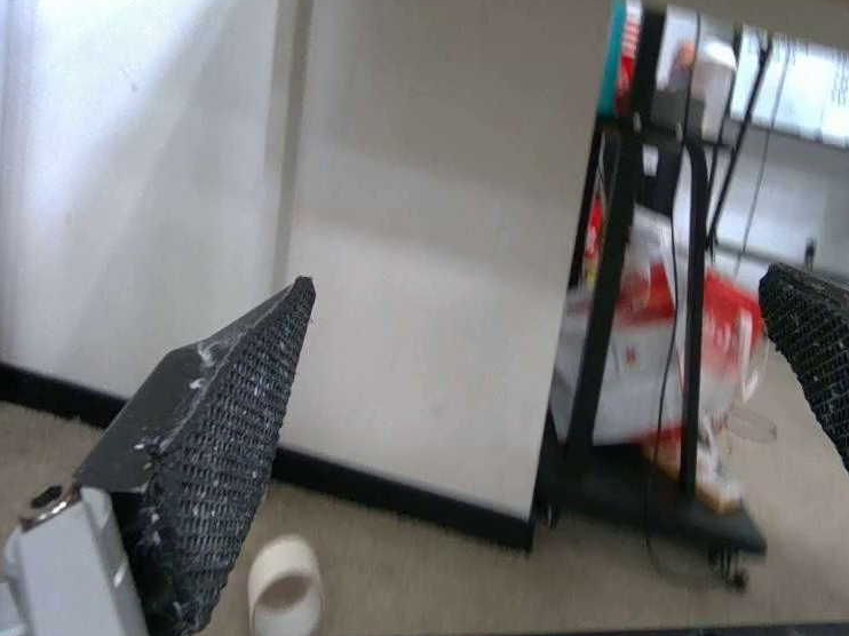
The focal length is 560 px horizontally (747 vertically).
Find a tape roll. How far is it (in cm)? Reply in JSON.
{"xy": [285, 580], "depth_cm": 64.6}
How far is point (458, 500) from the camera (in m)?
0.871
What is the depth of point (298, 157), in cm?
83.1
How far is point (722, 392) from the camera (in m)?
1.159
